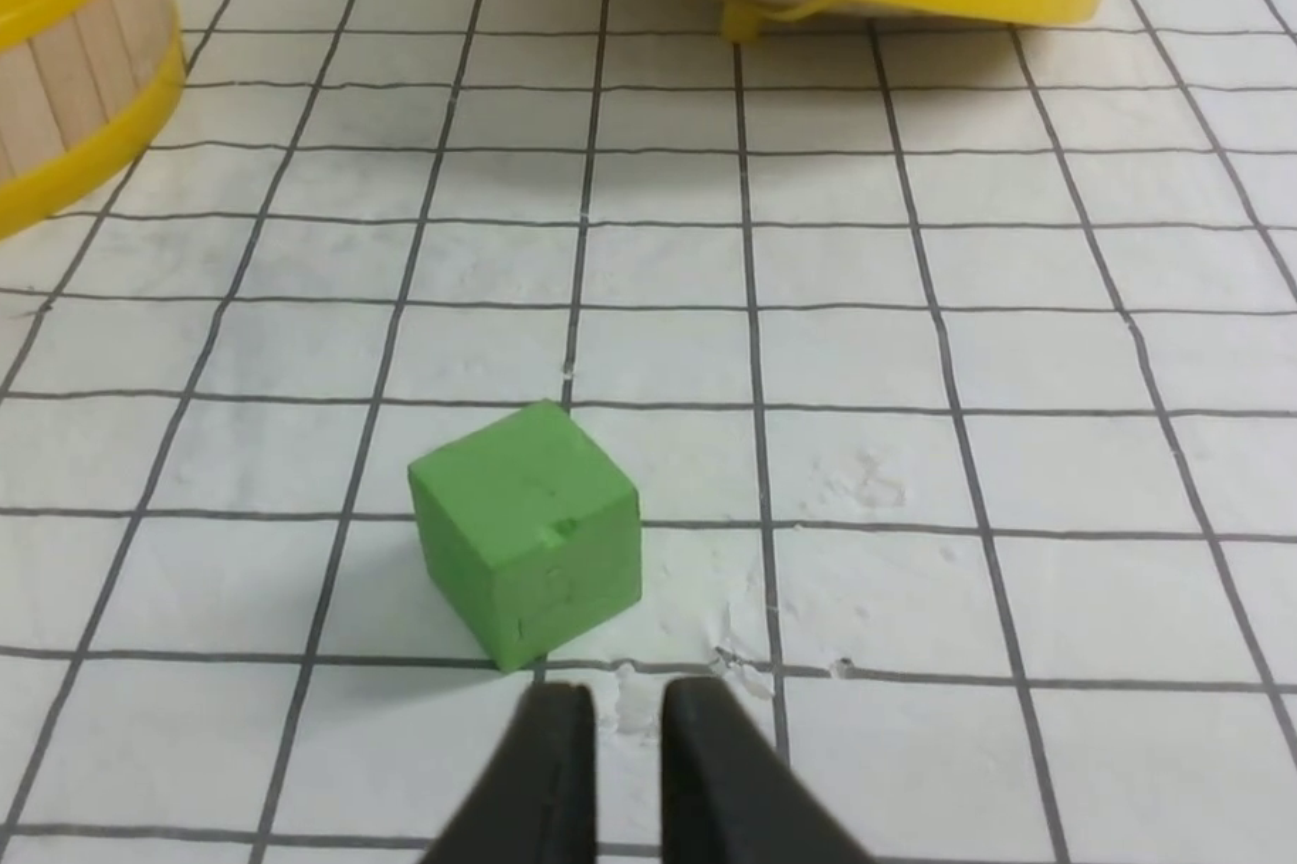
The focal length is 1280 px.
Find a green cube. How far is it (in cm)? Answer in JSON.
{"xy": [528, 529], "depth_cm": 23.9}
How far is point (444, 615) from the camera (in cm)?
27.1
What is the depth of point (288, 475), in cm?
30.4
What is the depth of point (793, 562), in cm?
27.9
